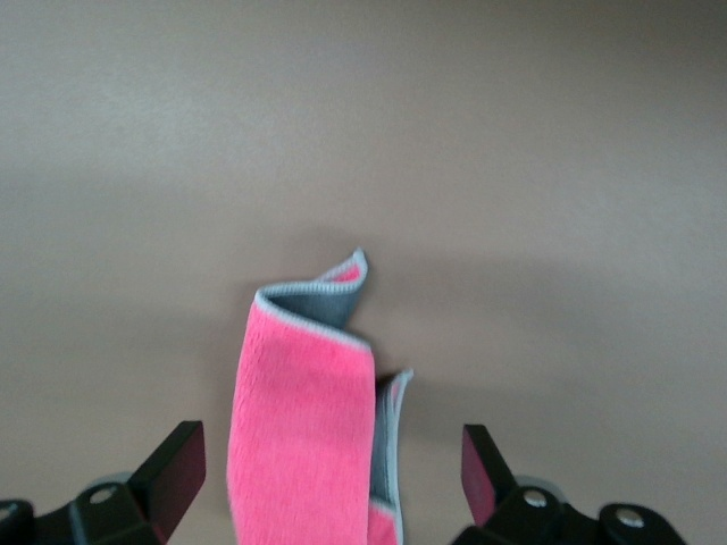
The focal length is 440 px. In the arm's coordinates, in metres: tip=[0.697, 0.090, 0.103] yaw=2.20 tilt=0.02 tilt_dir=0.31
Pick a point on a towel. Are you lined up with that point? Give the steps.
Towel: pixel (314, 432)
Going straight down, the gripper lands at: (346, 359)
Gap right in the image ≈ -0.019 m
Gap up in the image ≈ -0.042 m
Image right, in the arm's axes = (cos(yaw), sin(yaw)) = (cos(2.20), sin(2.20)) = (-0.589, 0.808)
Image up, in the arm's axes = (-sin(yaw), cos(yaw)) = (-0.808, -0.589)
Move = gap right × image right + gap up × image up = -0.019 × (-0.589, 0.808) + (-0.042) × (-0.808, -0.589) = (0.045, 0.009) m
New position = tip + move = (0.697, 0.090) + (0.045, 0.009) = (0.742, 0.099) m
Length of the move = √(0.045² + 0.009²) = 0.046 m
Lined up (within 0.02 m)? 0.046 ≥ 0.02, so no
